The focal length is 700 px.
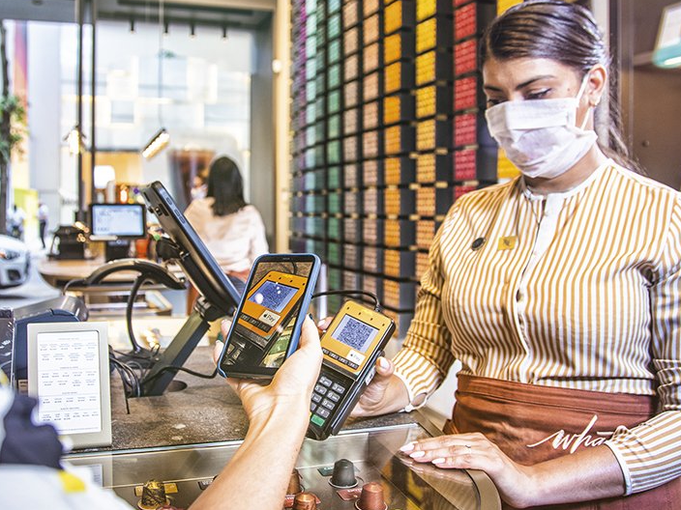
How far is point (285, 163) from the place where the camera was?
27.0 feet

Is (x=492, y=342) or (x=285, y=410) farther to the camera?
(x=492, y=342)

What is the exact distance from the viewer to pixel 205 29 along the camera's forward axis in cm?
852

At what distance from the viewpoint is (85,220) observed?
7.67 m

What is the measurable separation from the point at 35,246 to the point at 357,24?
4574 millimetres

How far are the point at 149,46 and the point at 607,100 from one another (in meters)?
7.68

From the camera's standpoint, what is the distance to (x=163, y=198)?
4.24 ft

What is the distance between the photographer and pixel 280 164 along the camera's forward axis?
834 centimetres

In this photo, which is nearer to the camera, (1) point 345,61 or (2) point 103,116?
(1) point 345,61

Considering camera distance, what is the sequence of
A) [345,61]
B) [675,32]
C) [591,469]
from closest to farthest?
[591,469]
[675,32]
[345,61]

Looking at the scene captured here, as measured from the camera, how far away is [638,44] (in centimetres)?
295

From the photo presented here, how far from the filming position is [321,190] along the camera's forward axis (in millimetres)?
6671

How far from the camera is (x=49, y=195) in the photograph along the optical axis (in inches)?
310

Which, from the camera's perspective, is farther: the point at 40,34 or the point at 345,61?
the point at 40,34

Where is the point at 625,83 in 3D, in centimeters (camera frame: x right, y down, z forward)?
(113, -68, 288)

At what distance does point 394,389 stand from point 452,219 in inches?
17.3

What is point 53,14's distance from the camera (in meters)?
7.63

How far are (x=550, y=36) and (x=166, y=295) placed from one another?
5.38 metres

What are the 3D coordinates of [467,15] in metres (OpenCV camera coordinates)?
(0.76, -1.44, 4.27)

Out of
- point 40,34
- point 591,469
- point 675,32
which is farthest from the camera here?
point 40,34

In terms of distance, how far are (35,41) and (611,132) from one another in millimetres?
7620

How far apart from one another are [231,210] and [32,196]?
3991 mm

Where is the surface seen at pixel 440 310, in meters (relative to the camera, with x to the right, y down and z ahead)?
(0.22, 0.13, 1.61)
